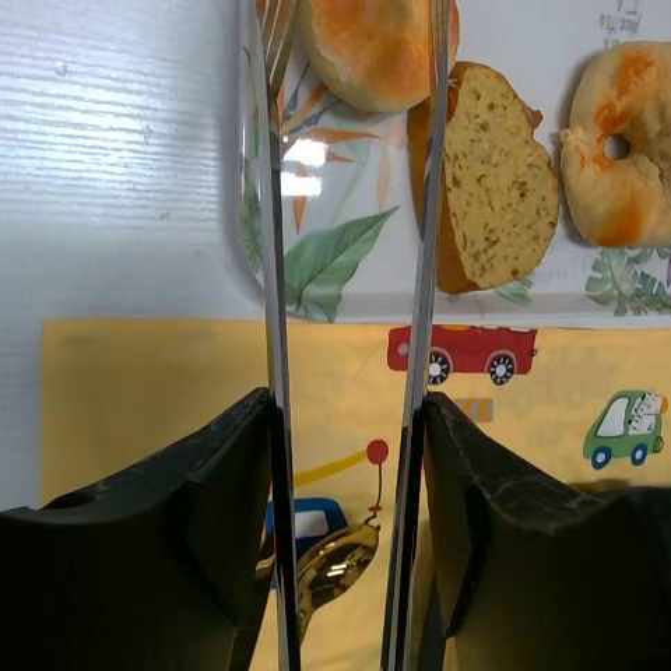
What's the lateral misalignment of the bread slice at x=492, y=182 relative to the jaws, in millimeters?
right 63 mm
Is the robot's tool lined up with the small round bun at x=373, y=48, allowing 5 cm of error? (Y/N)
Y
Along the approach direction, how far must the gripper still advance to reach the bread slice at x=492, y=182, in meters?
0.140 m
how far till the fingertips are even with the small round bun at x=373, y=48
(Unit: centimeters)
13.5 cm
